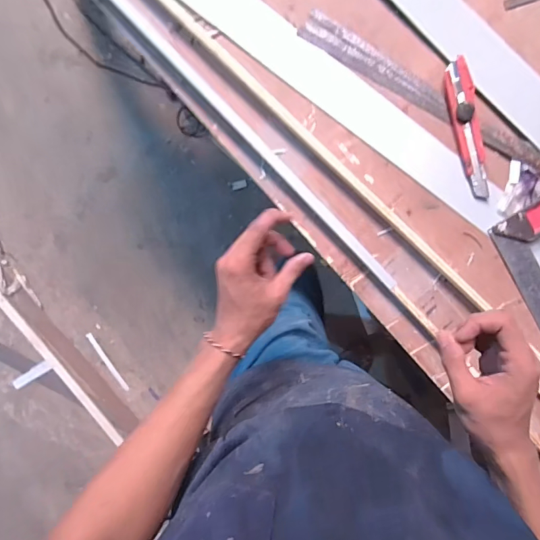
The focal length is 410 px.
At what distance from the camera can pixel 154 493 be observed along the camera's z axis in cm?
35.7

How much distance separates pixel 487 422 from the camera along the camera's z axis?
29.3cm

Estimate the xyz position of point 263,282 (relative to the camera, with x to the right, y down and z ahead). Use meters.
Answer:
(-0.003, 0.017, 0.429)

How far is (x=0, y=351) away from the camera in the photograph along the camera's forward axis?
1.475 metres

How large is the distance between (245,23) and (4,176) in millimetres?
1258

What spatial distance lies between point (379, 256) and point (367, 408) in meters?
0.203

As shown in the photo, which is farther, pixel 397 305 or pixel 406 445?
pixel 397 305

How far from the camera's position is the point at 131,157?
1.440 metres

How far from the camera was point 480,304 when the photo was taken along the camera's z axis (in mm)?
492

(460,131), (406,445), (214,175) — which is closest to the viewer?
(406,445)

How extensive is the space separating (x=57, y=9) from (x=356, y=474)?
1588 millimetres

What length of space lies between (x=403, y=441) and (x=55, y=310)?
4.598 ft

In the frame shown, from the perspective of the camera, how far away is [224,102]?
0.542m

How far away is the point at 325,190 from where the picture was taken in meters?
0.538

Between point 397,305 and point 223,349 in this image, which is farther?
point 397,305

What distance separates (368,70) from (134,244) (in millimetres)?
1096

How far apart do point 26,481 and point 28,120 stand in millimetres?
1194

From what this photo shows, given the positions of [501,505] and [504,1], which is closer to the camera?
[501,505]

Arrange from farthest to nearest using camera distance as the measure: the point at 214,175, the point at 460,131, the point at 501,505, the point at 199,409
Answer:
the point at 214,175, the point at 460,131, the point at 199,409, the point at 501,505

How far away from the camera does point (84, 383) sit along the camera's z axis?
1445 mm

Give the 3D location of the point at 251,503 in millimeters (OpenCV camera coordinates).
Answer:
(-12, 160, 262)

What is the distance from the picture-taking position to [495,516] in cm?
28.0

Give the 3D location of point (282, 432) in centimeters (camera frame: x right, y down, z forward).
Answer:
(1.3, 15.1, 36.0)
